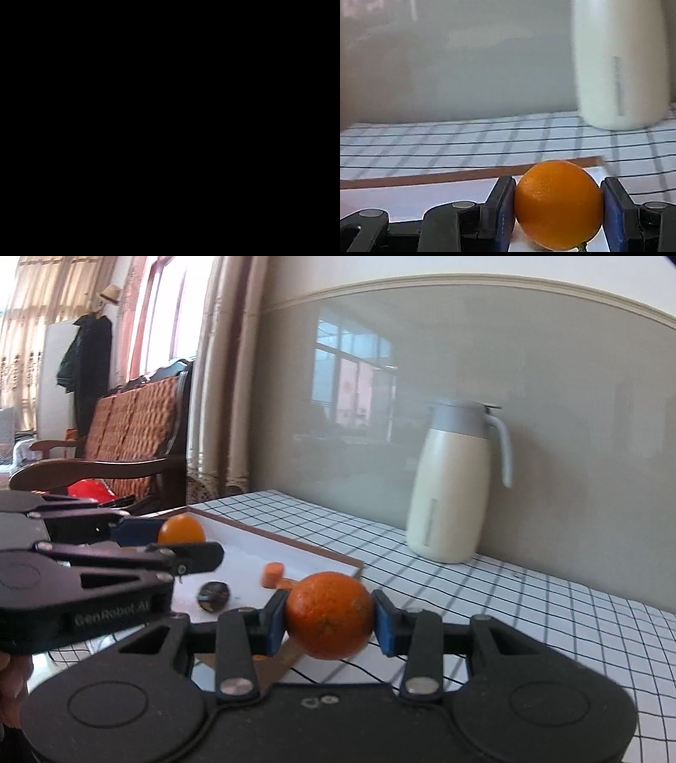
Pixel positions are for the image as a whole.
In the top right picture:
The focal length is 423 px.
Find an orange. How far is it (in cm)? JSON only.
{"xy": [558, 204], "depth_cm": 13.3}
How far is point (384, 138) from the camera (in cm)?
64.0
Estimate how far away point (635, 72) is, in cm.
55.0
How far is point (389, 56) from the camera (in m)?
0.708
